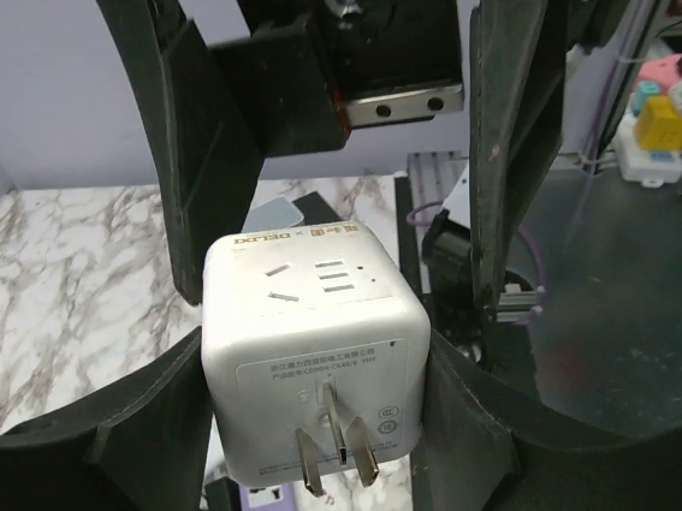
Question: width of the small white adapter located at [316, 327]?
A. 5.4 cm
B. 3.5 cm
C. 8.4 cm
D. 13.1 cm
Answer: A.

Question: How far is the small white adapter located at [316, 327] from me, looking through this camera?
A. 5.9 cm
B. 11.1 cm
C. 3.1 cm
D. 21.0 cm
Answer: B.

